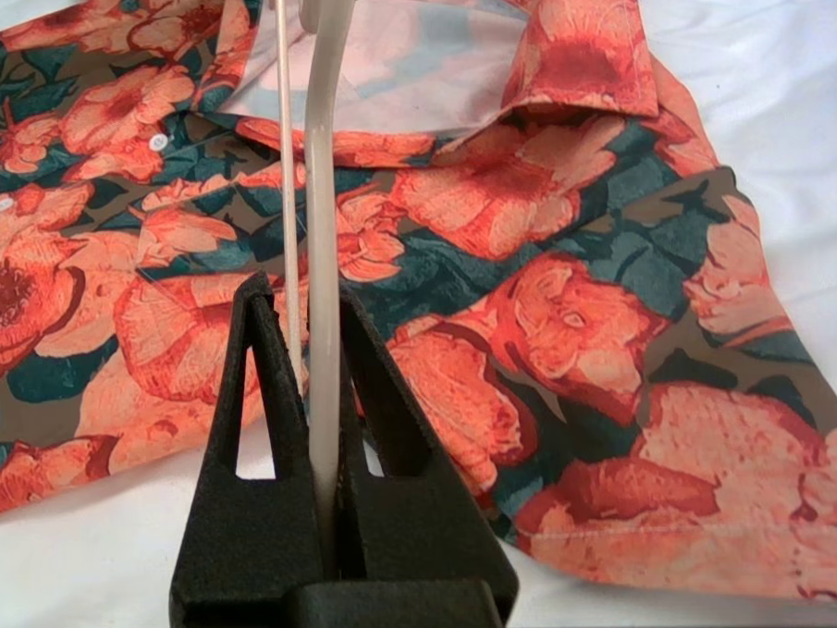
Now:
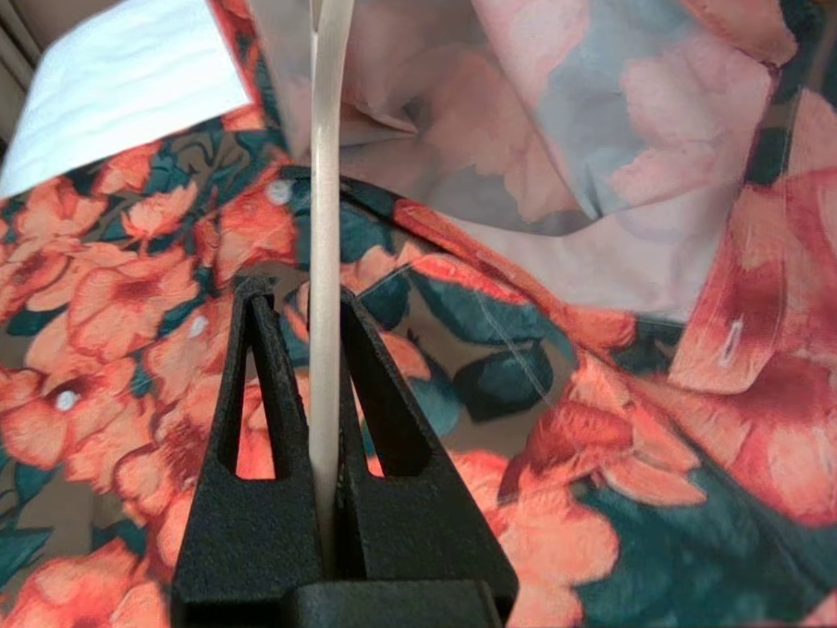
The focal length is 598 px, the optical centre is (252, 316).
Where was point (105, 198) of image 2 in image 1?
out of view
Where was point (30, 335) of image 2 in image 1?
out of view
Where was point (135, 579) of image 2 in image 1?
out of view
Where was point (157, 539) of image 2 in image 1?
out of view
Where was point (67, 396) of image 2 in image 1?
out of view
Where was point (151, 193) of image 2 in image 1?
out of view
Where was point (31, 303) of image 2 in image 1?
out of view
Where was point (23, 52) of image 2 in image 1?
out of view
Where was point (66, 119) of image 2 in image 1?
out of view
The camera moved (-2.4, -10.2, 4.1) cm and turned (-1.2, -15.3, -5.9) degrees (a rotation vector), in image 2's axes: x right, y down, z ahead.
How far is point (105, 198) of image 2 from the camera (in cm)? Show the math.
Same point in image 1: out of view, so can't triangulate
Depth by eye ≈ 51.0 cm
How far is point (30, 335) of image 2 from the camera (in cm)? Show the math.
Same point in image 1: out of view, so can't triangulate
Depth by eye ≈ 42.4 cm
